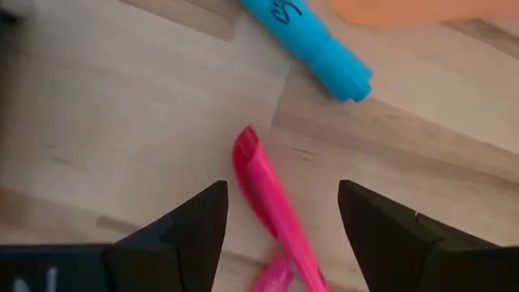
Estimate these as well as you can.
Operator: gripper-frame offset to the blue marker located at (285,15) (centimetres)?
Robot: 0.1 left, 6.9 up, 1.5 forward
Operator: Current distance from fingertips to the pink marker located at (262,189) (centimetres)?
Robot: 1.1
